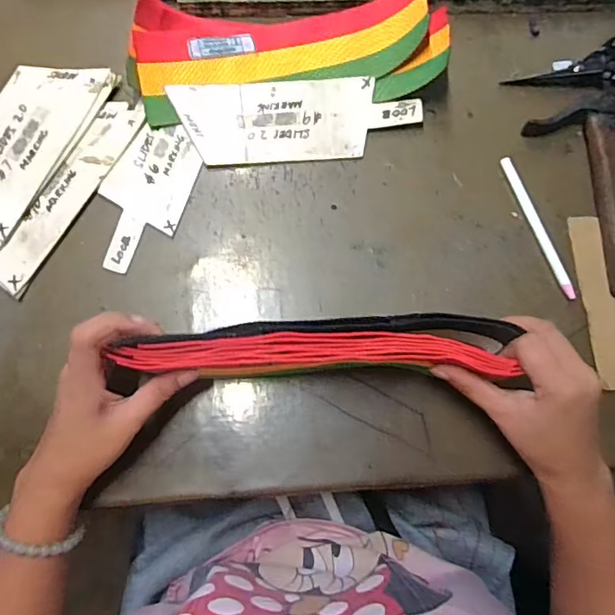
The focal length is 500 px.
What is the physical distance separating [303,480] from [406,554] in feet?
0.456

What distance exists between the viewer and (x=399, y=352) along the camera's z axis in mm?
350

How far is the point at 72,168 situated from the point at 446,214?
33.9 cm

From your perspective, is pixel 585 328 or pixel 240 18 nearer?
pixel 585 328

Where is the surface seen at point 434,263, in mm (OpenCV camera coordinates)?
(114, -40, 450)

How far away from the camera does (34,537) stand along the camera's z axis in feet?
1.119

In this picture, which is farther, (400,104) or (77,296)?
(400,104)

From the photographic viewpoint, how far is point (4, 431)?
40.4 centimetres

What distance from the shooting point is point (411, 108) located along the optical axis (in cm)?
46.8

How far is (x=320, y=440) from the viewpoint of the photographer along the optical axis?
41.4 centimetres

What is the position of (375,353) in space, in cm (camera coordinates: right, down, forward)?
(4.7, 3.2, 35.0)

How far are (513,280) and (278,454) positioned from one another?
258 mm

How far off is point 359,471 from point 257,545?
0.563 ft

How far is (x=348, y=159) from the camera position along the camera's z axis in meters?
0.466

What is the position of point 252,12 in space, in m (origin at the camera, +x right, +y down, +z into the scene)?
(-0.053, -0.287, 0.488)

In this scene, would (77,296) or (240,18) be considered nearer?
(77,296)

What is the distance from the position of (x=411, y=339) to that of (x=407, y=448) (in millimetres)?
112

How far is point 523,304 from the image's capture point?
17.55 inches

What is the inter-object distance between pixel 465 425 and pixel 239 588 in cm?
21.4

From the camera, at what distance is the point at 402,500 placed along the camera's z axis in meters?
0.521

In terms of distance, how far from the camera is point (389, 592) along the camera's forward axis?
34.4cm
